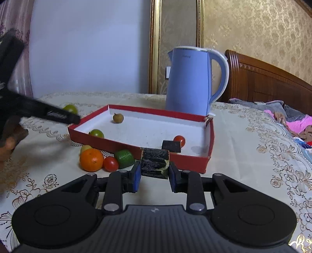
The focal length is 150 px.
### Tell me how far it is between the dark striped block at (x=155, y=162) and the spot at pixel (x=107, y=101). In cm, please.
55.7 cm

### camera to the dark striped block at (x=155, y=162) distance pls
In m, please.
0.132 m

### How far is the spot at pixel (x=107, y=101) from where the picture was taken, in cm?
62.1 cm

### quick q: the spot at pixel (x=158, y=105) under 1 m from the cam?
yes

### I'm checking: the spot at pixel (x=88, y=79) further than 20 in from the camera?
yes

